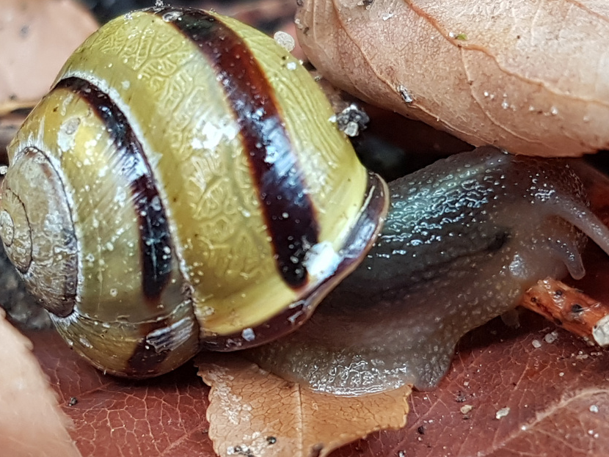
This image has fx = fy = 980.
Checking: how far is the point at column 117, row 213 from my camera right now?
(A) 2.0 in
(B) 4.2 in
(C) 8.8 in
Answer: A
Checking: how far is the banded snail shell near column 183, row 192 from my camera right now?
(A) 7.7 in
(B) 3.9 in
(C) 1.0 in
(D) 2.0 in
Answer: D
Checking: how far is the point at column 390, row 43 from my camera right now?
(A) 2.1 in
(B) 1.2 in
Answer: A
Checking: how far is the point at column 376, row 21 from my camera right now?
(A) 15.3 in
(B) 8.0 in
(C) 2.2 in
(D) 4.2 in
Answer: C
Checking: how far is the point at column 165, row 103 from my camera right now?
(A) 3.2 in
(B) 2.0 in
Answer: B
